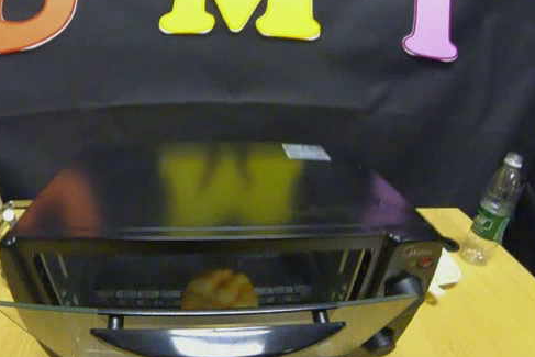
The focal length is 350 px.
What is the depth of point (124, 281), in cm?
32.1
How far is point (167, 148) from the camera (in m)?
0.352
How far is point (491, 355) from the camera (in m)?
0.321
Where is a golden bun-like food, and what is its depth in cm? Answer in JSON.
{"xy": [219, 289], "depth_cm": 29.9}
